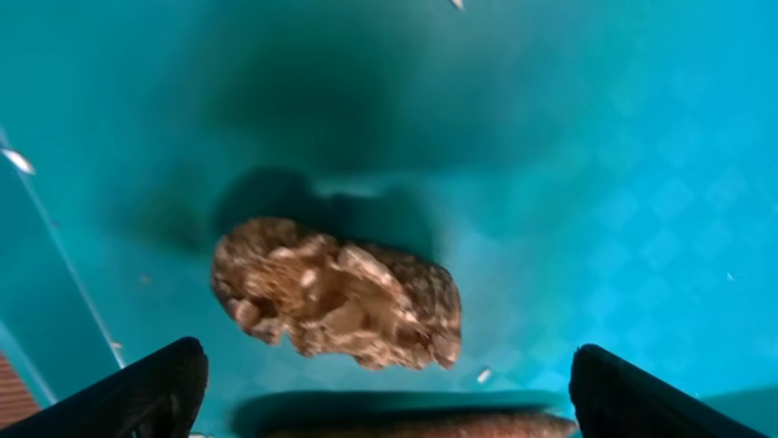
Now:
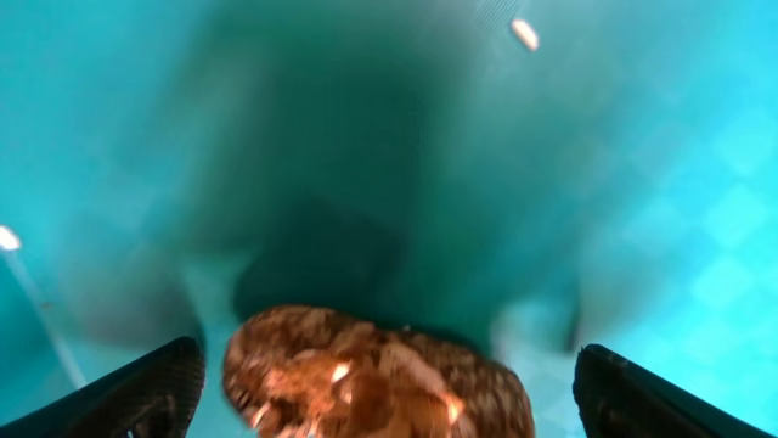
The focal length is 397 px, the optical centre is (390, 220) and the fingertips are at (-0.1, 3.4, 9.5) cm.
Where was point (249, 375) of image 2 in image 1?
[233, 272]
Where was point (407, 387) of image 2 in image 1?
[361, 281]
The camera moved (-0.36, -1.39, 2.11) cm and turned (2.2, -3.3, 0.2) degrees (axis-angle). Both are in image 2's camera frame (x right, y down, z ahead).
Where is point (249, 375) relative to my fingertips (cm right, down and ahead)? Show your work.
In image 1: (233, 272)
Lens distortion: small
Corrected for the turn = (233, 272) rotated by (-2.2, 3.3, -0.2) degrees = (258, 287)
Parallax in y = 287 − 375 = -88 px
Pixels from centre = 287 − 220 = 67 px
Depth = (focal length × move down − pixels from centre × move ahead) / parallax = (397 × (-1.39) − 67 × 2.11) / (-88) = (-551.83 − 141.37) / (-88) = -693.2 / (-88) = 7.9 cm
Right of the camera = (x − centre x) × depth / focal length = (249 − 390) × 7.9 / 397 = -2.8 cm
Down from the camera = (y − centre y) × depth / focal length = (375 − 220) × 7.9 / 397 = 3.1 cm
From the fingertips = (right, down, depth) − fingertips = (-2.8, 3.1, 7.9) − (-0.1, 3.4, 9.5) = (-2.7, -0.3, -1.6) cm
Between the fingers? maybe
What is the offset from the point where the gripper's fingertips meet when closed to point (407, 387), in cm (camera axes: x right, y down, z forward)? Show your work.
In image 1: (361, 281)
Lens distortion: small
Corrected for the turn = (361, 281) rotated by (-2.2, 3.3, -0.2) degrees = (384, 297)
Parallax in y = 297 − 387 = -90 px
Pixels from centre = 297 − 220 = 77 px
Depth = (focal length × move down − pixels from centre × move ahead) / parallax = (397 × (-1.39) − 77 × 2.11) / (-90) = (-551.83 − 162.47) / (-90) = -714.3 / (-90) = 7.9 cm
Right of the camera = (x − centre x) × depth / focal length = (407 − 390) × 7.9 / 397 = 0.3 cm
Down from the camera = (y − centre y) × depth / focal length = (387 − 220) × 7.9 / 397 = 3.3 cm
From the fingertips = (right, down, depth) − fingertips = (0.3, 3.3, 7.9) − (-0.1, 3.4, 9.5) = (0.4, -0.1, -1.6) cm
Between the fingers? yes
